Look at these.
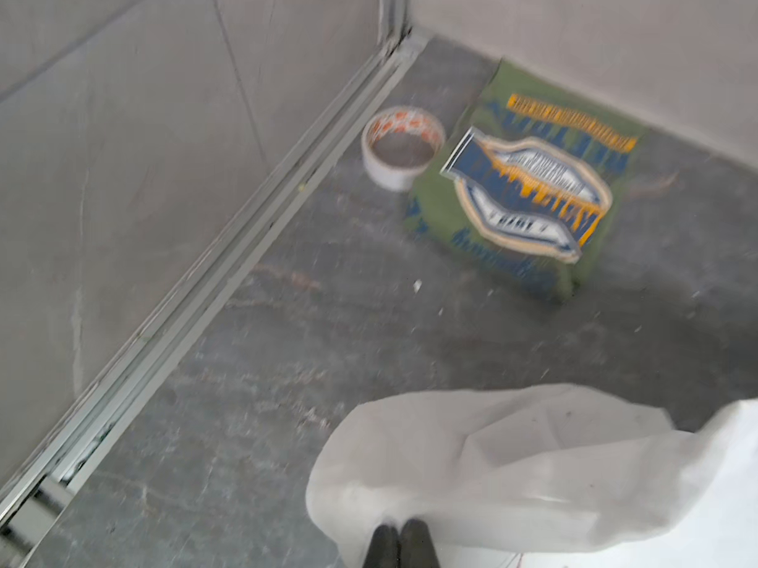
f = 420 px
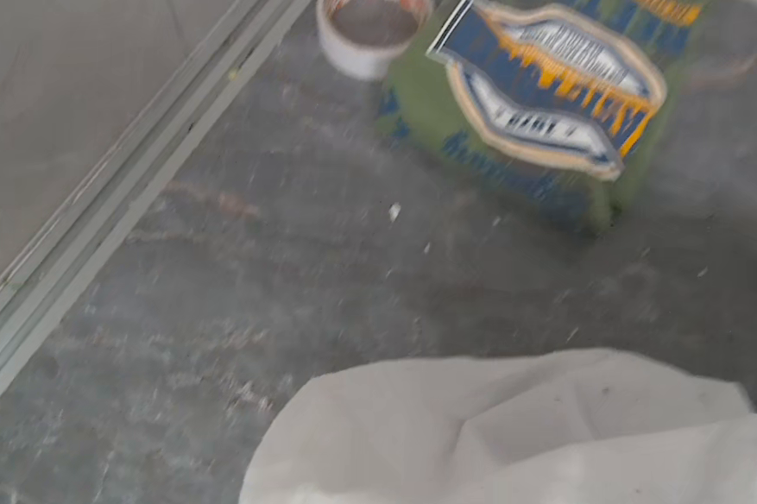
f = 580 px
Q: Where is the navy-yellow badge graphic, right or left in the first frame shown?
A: right
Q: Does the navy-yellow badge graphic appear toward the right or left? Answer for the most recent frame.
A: right
